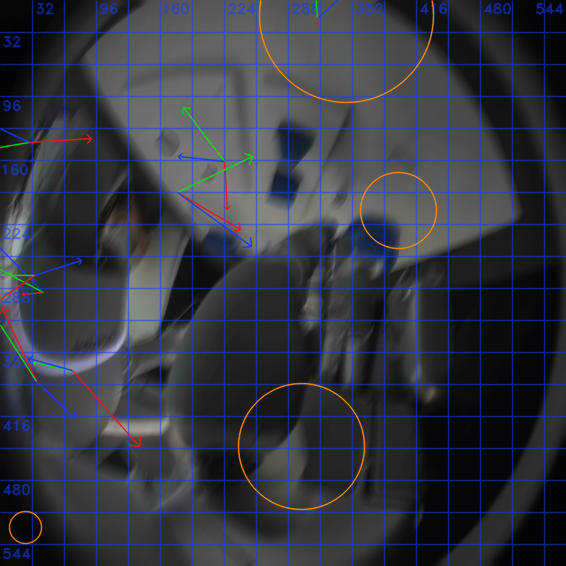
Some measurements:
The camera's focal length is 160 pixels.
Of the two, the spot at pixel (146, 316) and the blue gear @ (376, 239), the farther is the spot at pixel (146, 316).
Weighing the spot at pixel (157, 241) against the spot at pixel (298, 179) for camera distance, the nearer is the spot at pixel (298, 179).
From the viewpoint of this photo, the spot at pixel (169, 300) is 159.3cm away.
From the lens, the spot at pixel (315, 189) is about 13.1cm away.
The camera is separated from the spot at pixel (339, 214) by 15.0cm.
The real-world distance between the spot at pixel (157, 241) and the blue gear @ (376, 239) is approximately 211.7cm.
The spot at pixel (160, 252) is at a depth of 151.4cm.
